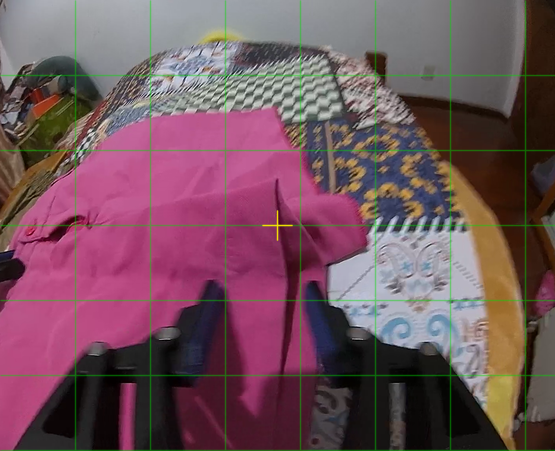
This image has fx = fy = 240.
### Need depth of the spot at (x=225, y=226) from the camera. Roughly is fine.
125 millimetres

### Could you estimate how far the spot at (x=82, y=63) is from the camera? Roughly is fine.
917 millimetres

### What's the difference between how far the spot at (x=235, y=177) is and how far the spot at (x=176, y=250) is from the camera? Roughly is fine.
52 millimetres

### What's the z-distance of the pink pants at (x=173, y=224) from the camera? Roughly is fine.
131 millimetres

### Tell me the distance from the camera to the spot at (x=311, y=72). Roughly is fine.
321 millimetres

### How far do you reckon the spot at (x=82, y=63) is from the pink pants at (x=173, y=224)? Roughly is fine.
1790 millimetres

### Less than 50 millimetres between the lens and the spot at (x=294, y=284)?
no

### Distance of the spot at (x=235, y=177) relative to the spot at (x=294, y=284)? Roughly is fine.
96 millimetres

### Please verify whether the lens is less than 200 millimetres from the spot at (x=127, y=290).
yes

